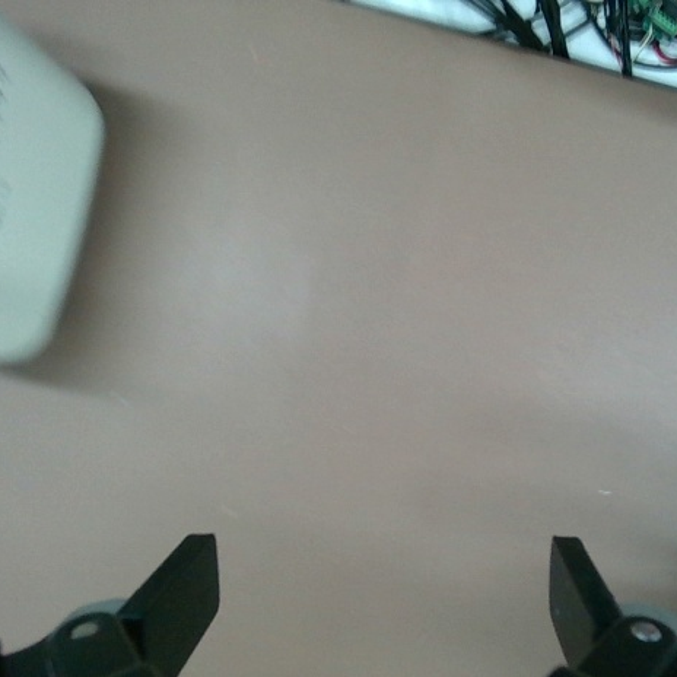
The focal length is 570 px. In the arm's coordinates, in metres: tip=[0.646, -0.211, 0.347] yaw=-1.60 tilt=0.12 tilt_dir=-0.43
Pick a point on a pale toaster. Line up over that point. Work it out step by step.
Pale toaster: pixel (6, 204)
Where the gripper would land: (390, 435)
Error right in the image ≈ -0.257 m
Error up in the image ≈ 0.176 m
Image right, in the arm's axes = (cos(yaw), sin(yaw)) = (cos(-1.60), sin(-1.60)) = (-0.029, -1.000)
Image up, in the arm's axes = (-sin(yaw), cos(yaw)) = (1.000, -0.029)
Move = error right × image right + error up × image up = -0.257 × (-0.029, -1.000) + 0.176 × (1.000, -0.029) = (0.183, 0.252) m
New position = tip + move = (0.646, -0.211) + (0.183, 0.252) = (0.829, 0.041) m
Length of the move = √(0.183² + 0.252²) = 0.311 m
Lined up to begin with (within 0.02 m)? 0.311 ≥ 0.02, so no
